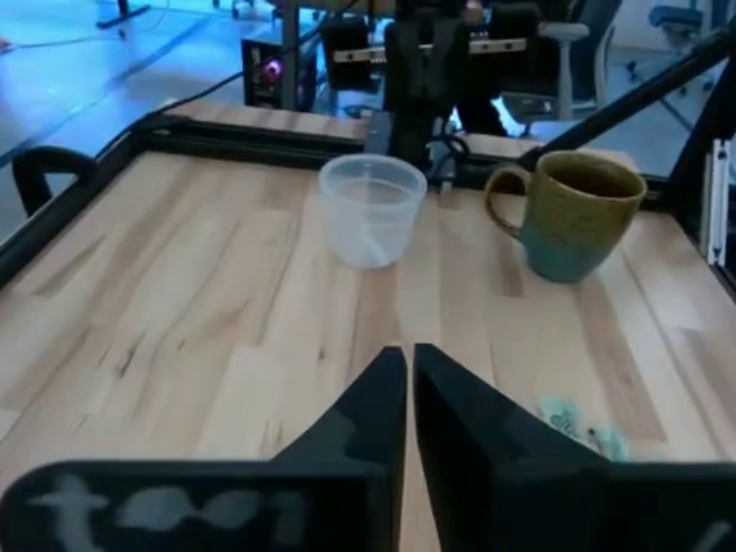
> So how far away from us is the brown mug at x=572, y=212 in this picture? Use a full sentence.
The z-distance from the camera to the brown mug at x=572, y=212 is 45.7 cm.
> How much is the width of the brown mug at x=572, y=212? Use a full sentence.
The width across the brown mug at x=572, y=212 works out to 12.8 cm.
